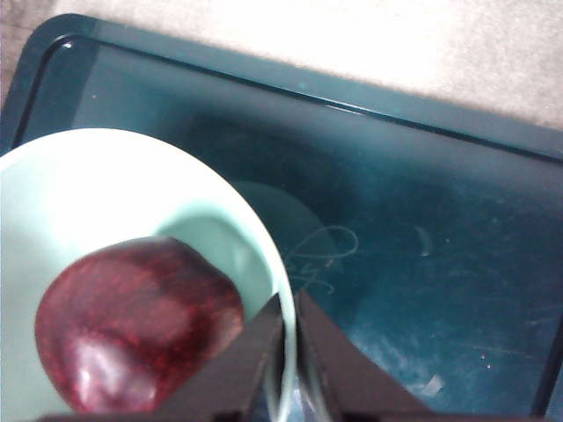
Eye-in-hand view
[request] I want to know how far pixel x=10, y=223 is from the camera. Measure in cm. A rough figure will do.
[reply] 14cm or so.
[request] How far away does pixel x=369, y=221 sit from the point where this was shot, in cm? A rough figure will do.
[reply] It's about 15cm away.
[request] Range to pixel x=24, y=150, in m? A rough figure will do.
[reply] I'd say 0.12m.
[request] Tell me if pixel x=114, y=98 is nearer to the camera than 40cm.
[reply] yes
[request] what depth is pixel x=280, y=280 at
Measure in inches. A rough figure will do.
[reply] Pixel x=280, y=280 sits about 4in away.
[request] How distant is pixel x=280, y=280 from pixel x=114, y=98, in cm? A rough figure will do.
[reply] They're about 13cm apart.
